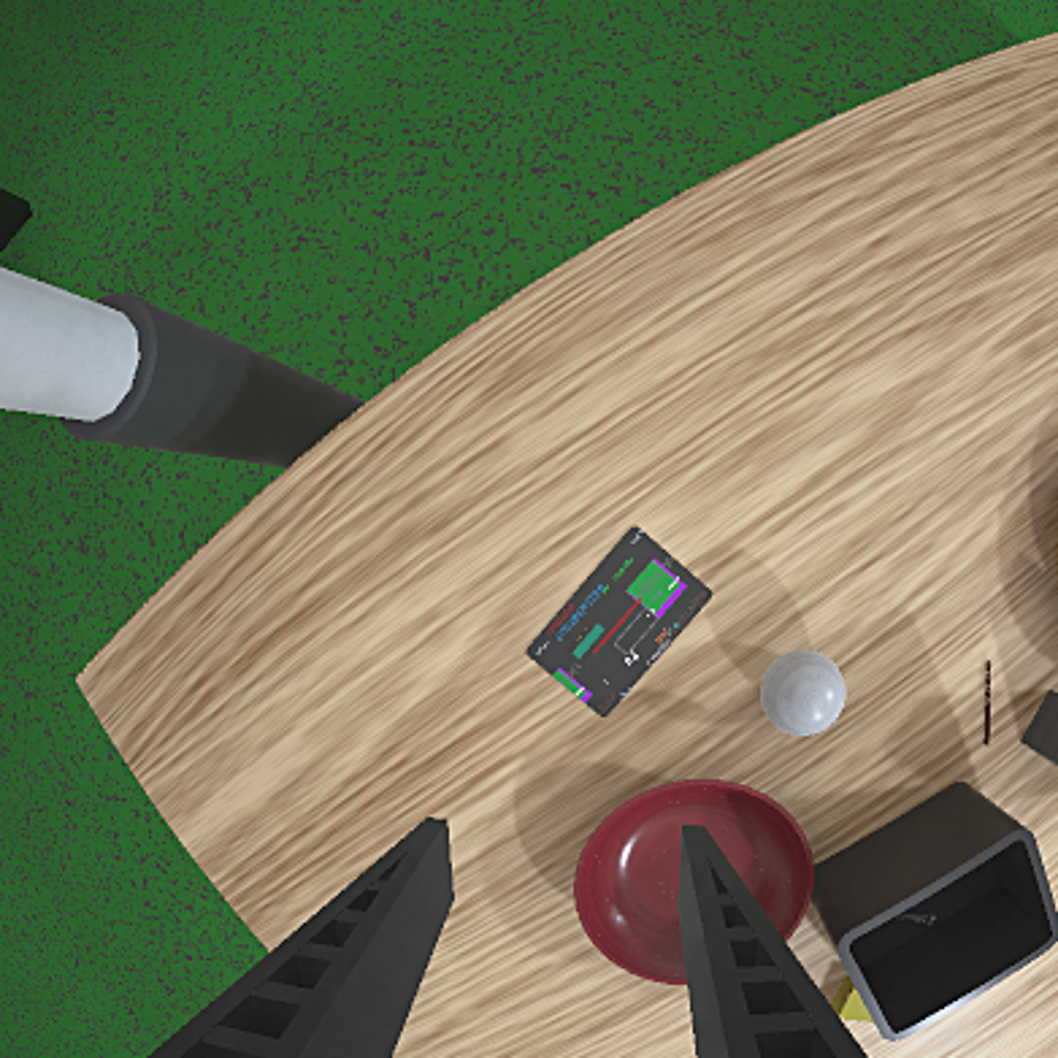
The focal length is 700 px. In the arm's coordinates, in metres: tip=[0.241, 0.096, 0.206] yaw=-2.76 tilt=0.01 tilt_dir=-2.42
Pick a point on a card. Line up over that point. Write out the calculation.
Card: at (618, 621)
Spot straight below the gripper: (597, 643)
Error right in the picture ≈ 0.010 m
Error up in the picture ≈ 0.011 m
Picture right, in the arm's axes = (cos(yaw), sin(yaw)) = (cos(-2.76), sin(-2.76)) = (-0.928, -0.372)
Picture up, in the arm's axes = (-sin(yaw), cos(yaw)) = (0.372, -0.928)
Move = error right * picture right + error up * picture up = 0.010 * (-0.928, -0.372) + 0.011 * (0.372, -0.928) = (-0.005, -0.014) m
New position = tip + move = (0.241, 0.096) + (-0.005, -0.014) = (0.236, 0.082) m
Length of the move = sqrt((-0.005)^2 + (-0.014)^2) = 0.015 m
Already lined up (within 0.02 m)? 0.015 < 0.02, so yes
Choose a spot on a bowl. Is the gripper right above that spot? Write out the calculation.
Bowl: at (645, 869)
Spot straight below the gripper: (597, 643)
Error right in the picture ≈ 0.026 m
Error up in the picture ≈ -0.126 m
Picture right, in the arm's axes = (cos(yaw), sin(yaw)) = (cos(-2.76), sin(-2.76)) = (-0.928, -0.372)
Picture up, in the arm's axes = (-sin(yaw), cos(yaw)) = (0.372, -0.928)
Move = error right * picture right + error up * picture up = 0.026 * (-0.928, -0.372) + (-0.126) * (0.372, -0.928) = (-0.071, 0.107) m
New position = tip + move = (0.241, 0.096) + (-0.071, 0.107) = (0.170, 0.203) m
Length of the move = sqrt((-0.071)^2 + 0.107^2) = 0.128 m
Lined up (within 0.02 m)? 0.128 >= 0.02, so no
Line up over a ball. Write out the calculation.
Ball: at (802, 691)
Spot straight below the gripper: (597, 643)
Error right in the picture ≈ 0.095 m
Error up in the picture ≈ -0.015 m
Picture right, in the arm's axes = (cos(yaw), sin(yaw)) = (cos(-2.76), sin(-2.76)) = (-0.928, -0.372)
Picture up, in the arm's axes = (-sin(yaw), cos(yaw)) = (0.372, -0.928)
Move = error right * picture right + error up * picture up = 0.095 * (-0.928, -0.372) + (-0.015) * (0.372, -0.928) = (-0.094, -0.021) m
New position = tip + move = (0.241, 0.096) + (-0.094, -0.021) = (0.147, 0.075) m
Length of the move = sqrt((-0.094)^2 + (-0.021)^2) = 0.096 m
Already lined up (within 0.02 m)? 0.096 >= 0.02, so no
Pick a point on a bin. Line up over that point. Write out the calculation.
Bin: at (967, 913)
Spot straight below the gripper: (597, 643)
Error right in the picture ≈ 0.226 m
Error up in the picture ≈ -0.167 m
Picture right, in the arm's axes = (cos(yaw), sin(yaw)) = (cos(-2.76), sin(-2.76)) = (-0.928, -0.372)
Picture up, in the arm's axes = (-sin(yaw), cos(yaw)) = (0.372, -0.928)
Move = error right * picture right + error up * picture up = 0.226 * (-0.928, -0.372) + (-0.167) * (0.372, -0.928) = (-0.272, 0.071) m
New position = tip + move = (0.241, 0.096) + (-0.272, 0.071) = (-0.031, 0.167) m
Length of the move = sqrt((-0.272)^2 + 0.071^2) = 0.281 m
Already lined up (within 0.02 m)? 0.281 >= 0.02, so no
